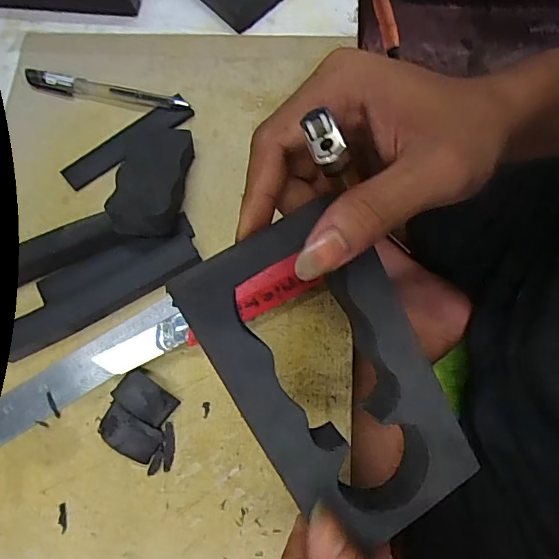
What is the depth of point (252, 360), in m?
0.192
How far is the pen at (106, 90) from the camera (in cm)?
36.8
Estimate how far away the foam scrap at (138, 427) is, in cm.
29.2
